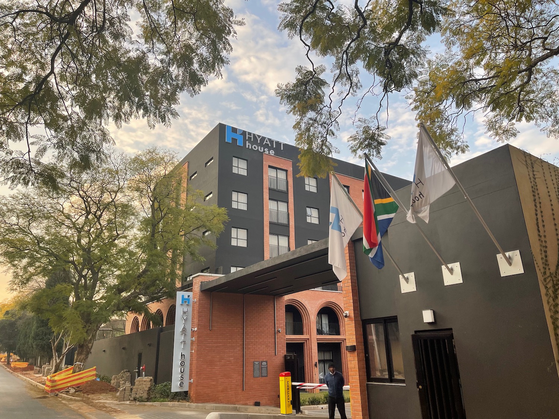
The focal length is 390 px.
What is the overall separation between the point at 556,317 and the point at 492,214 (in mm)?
1812

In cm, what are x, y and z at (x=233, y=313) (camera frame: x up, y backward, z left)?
(-506, -1908, 224)

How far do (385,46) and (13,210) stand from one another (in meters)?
19.0

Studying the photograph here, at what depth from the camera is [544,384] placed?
222 inches

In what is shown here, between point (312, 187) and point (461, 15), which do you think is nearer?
point (461, 15)

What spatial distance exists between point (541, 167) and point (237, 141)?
21.6m

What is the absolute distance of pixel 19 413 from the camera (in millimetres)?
13594

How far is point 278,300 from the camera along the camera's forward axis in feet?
68.4

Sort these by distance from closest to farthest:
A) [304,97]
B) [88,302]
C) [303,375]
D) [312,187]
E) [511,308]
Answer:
[511,308]
[304,97]
[88,302]
[303,375]
[312,187]

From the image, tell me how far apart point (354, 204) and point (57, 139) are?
19.6 feet

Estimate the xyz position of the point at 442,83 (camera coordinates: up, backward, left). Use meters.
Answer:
(2.78, -8.70, -3.61)

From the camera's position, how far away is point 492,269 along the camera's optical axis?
6.52 m

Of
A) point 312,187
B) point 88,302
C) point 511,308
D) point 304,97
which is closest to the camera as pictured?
point 511,308

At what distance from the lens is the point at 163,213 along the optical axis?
22844 mm

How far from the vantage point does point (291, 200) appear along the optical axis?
95.5 feet

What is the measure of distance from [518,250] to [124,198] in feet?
65.3

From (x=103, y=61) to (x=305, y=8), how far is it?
12.8 feet

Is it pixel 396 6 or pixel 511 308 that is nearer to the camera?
pixel 511 308

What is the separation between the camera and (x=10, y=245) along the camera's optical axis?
1856cm

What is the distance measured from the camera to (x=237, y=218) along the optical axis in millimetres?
25422

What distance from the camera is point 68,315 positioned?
18.4m

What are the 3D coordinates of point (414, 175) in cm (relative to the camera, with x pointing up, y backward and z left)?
(58, -664, -229)
